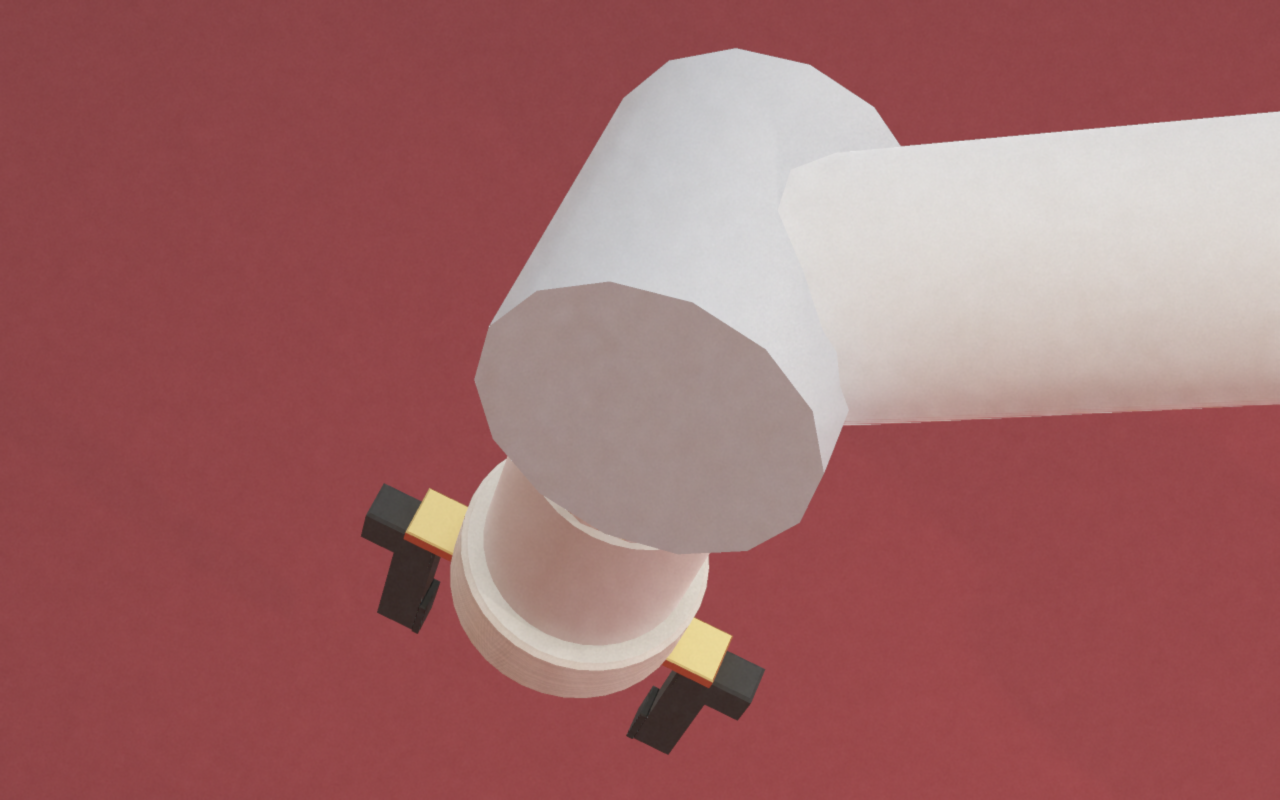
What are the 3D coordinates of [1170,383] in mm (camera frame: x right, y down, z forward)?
(108, -3, 429)

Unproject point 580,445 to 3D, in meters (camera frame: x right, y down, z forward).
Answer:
(-0.013, 0.010, 0.460)

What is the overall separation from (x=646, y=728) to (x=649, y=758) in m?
0.120

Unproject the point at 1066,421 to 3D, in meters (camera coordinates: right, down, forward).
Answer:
(0.186, 0.009, 0.920)

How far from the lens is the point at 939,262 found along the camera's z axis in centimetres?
43.0

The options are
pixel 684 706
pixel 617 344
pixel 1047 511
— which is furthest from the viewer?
pixel 1047 511

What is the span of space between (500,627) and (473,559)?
0.069ft

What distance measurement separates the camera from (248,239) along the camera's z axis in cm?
99.7

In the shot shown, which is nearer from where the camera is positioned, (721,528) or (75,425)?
(721,528)

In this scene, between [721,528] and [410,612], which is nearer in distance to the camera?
[721,528]

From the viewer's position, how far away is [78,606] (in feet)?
2.750

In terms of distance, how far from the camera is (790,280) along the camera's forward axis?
435mm

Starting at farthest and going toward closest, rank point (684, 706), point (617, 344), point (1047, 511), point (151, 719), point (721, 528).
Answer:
point (1047, 511), point (151, 719), point (684, 706), point (721, 528), point (617, 344)

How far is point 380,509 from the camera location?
2.062 feet

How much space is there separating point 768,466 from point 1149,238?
9.1 cm

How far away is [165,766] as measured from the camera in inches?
30.91

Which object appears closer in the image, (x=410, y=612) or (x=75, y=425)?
(x=410, y=612)

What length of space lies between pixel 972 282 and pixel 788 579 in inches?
17.19

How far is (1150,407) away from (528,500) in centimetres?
16.7

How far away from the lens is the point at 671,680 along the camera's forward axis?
0.637 m

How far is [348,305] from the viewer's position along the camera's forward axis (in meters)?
0.966

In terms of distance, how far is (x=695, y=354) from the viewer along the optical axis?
429 millimetres
